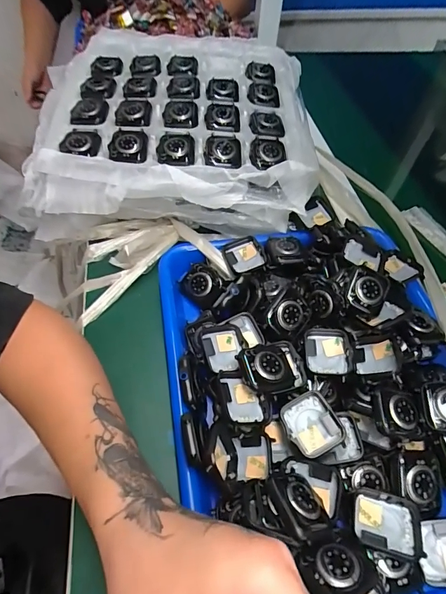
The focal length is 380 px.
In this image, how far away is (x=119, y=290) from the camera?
37.4cm

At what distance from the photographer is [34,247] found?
1.394 meters

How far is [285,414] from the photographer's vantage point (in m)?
0.291

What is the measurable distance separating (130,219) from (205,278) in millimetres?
126

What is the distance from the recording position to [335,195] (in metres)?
0.492

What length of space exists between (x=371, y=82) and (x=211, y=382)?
85.3 cm

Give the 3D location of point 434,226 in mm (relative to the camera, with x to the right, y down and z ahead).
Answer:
(254, -84, 453)

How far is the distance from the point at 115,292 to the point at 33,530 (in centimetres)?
23.7

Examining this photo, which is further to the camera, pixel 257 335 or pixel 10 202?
pixel 10 202

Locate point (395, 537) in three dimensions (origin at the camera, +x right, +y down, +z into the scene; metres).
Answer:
(0.112, 0.156, 0.245)

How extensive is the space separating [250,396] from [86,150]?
0.947 feet

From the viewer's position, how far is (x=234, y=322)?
1.090ft

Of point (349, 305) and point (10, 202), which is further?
point (10, 202)

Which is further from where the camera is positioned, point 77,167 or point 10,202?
point 10,202

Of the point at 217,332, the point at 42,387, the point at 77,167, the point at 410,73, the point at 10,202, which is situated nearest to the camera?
the point at 42,387

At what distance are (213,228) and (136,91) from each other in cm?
18.4

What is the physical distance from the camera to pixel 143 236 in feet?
1.317

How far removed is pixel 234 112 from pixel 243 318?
0.244m

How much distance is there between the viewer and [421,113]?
880 mm

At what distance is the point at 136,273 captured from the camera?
386 mm

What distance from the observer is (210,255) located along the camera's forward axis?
38.7cm

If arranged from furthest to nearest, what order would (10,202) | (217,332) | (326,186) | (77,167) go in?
(10,202), (326,186), (77,167), (217,332)

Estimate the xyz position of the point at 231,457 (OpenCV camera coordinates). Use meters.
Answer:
(0.006, 0.121, 0.284)
